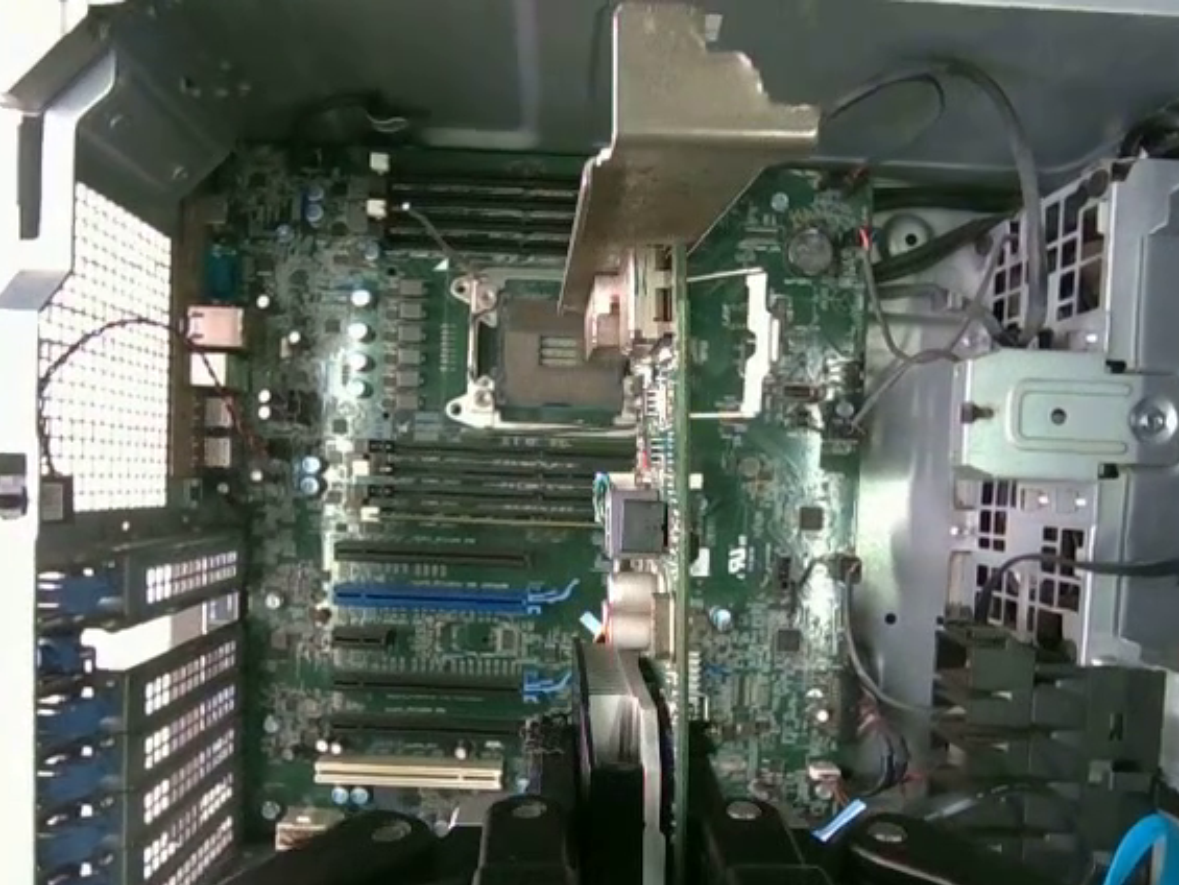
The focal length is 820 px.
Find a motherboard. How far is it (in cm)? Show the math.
Location: (489, 481)
Edges: (219, 489), (851, 508)
Span in pixels = √((851 − 219)² + (508 − 489)²) = 632 px
Physical span ≈ 29.5 cm
Depth = focal length × physical span / span in pixels = 820 × 29.5 / 632 = 38.3 cm
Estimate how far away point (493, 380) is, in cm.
38.2
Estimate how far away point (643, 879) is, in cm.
11.7
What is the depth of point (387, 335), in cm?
38.1
